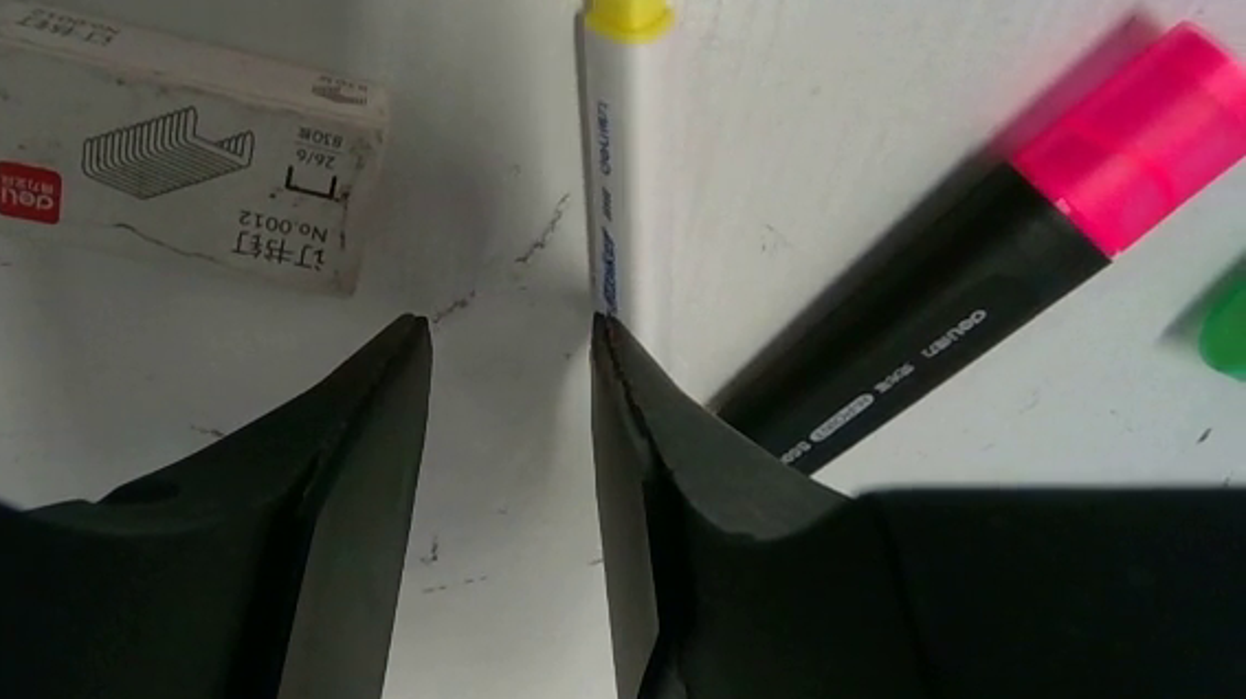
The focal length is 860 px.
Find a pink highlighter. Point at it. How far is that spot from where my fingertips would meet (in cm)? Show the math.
Where the fingertips would meet: at (507, 329), depth ≈ 14.9 cm
Pink highlighter: at (1154, 132), depth ≈ 13.2 cm
Forward = object depth - fingertip depth = 13.2 - 14.9 = -1.7 cm
Right of the fingertips ≈ 10.1 cm
Down from the fingertips ≈ -3.2 cm
Straight-line distance = √(forward² + right² + down²) = √((-1.7)² + 10.1² + (-3.2)²) = 10.7 cm
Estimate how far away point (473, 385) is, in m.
0.165
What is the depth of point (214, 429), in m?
0.165
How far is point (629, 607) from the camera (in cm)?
8.9
